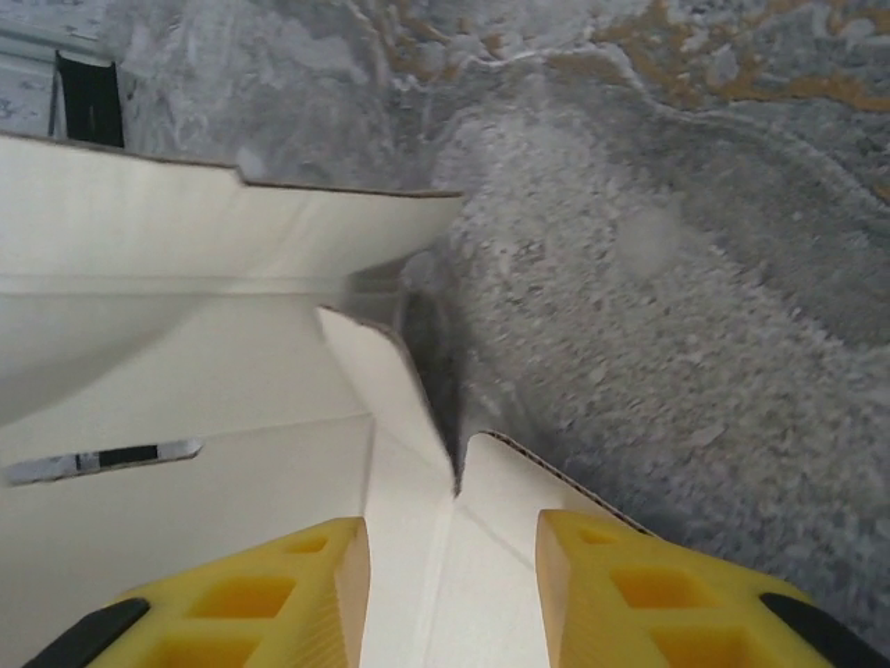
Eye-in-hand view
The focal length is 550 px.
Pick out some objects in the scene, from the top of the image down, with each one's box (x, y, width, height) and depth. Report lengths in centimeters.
1. black plastic part: [56, 53, 68, 96]; 45.4 cm
2. white cardboard box: [0, 136, 612, 532]; 11.3 cm

